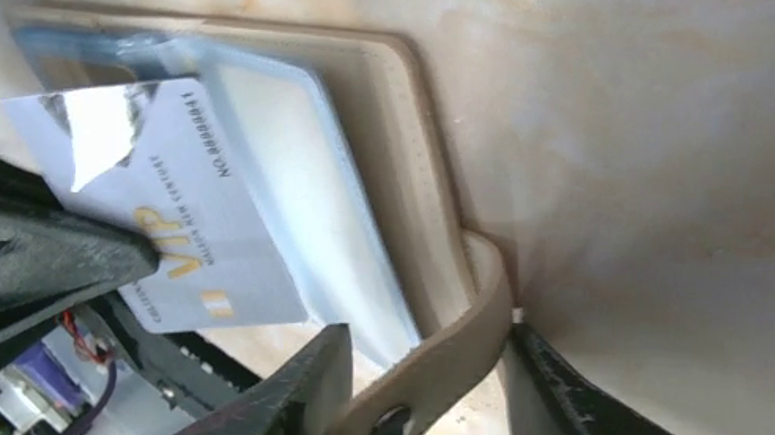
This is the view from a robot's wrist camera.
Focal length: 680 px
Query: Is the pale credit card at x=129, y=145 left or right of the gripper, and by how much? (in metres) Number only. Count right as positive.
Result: -0.075
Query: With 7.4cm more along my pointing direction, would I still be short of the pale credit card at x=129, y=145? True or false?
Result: False.
